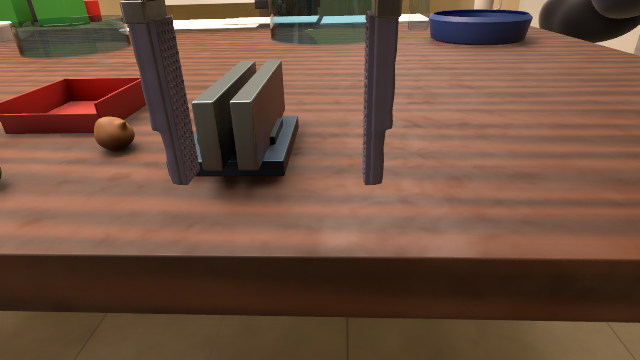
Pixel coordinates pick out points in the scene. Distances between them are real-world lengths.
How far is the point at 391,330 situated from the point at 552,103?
0.868 metres

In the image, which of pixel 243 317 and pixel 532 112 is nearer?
pixel 532 112

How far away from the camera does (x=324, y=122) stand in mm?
548

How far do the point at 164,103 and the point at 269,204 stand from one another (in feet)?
0.489

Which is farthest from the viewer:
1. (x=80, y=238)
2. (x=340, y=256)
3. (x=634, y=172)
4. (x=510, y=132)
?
(x=510, y=132)

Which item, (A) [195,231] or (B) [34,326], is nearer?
(A) [195,231]

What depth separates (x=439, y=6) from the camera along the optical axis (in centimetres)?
347.2

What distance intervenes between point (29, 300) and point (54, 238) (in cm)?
5.6

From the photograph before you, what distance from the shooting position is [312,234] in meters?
0.311

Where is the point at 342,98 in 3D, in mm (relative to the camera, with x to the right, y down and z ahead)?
(37, -133, 652)

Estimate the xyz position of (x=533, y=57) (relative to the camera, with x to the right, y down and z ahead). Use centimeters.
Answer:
(48.4, -27.8, 90.4)

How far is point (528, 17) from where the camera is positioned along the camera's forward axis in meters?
1.061

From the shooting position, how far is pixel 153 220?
0.337 m

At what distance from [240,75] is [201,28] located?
127.1 cm

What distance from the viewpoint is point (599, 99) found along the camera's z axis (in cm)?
60.4

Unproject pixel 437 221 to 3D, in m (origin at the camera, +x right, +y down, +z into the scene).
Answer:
(0.095, 0.034, 0.322)

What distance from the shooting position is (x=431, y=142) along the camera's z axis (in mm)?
472

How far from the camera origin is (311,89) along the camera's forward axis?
0.709 m

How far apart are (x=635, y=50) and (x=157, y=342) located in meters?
2.256

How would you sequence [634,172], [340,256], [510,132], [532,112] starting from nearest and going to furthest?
[340,256] < [634,172] < [510,132] < [532,112]

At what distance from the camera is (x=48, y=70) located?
942 mm

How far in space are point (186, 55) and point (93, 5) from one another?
139.4 centimetres

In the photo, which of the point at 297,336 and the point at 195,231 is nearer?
the point at 195,231
